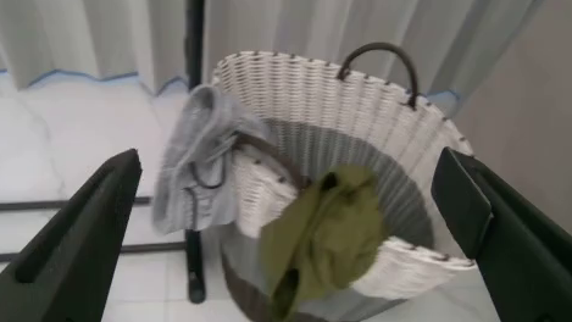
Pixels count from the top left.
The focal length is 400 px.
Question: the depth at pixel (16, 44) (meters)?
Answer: roughly 1.138 meters

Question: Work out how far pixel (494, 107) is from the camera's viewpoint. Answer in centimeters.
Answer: roughly 127.2 centimeters

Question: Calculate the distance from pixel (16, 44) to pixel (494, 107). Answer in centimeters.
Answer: roughly 148.3 centimeters

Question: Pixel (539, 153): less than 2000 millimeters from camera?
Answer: yes

